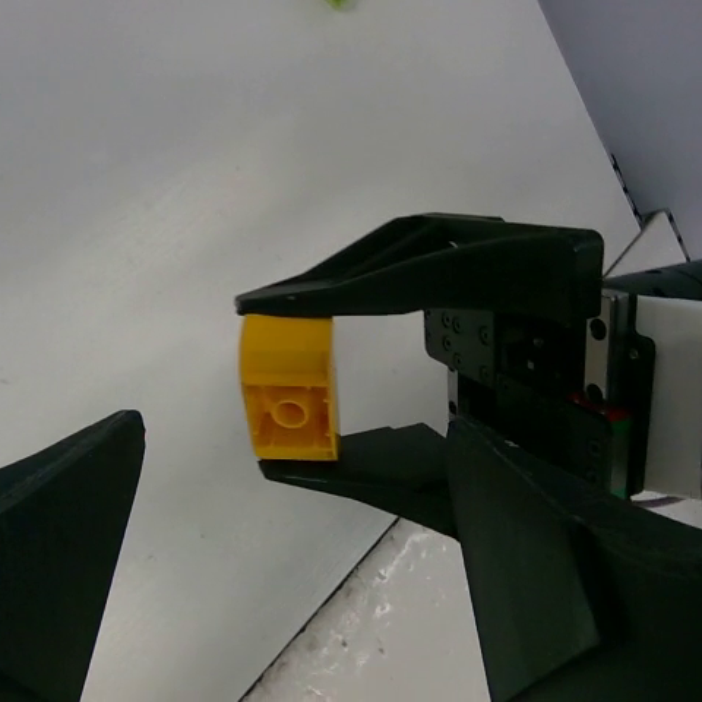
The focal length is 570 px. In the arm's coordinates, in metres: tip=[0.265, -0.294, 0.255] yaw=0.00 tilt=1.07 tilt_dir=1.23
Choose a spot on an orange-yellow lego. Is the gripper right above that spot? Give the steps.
Orange-yellow lego: at (285, 354)
Spot straight below the gripper: (105, 415)
Gap right in the image ~ 0.018 m
Gap up in the image ~ 0.022 m
Image right, in the arm's axes = (cos(yaw), sin(yaw)) = (cos(0.00), sin(0.00)) = (1.000, 0.000)
Image up, in the arm's axes = (-sin(yaw), cos(yaw)) = (0.000, 1.000)
Move = gap right * image right + gap up * image up = 0.018 * (1.000, 0.000) + 0.022 * (0.000, 1.000) = (0.018, 0.022) m
Target = tip + move = (0.265, -0.294) + (0.018, 0.022) = (0.283, -0.272) m
Distance to move = sqrt(0.018**2 + 0.022**2) = 0.028 m
Lined up (within 0.02 m)? 0.028 >= 0.02, so no
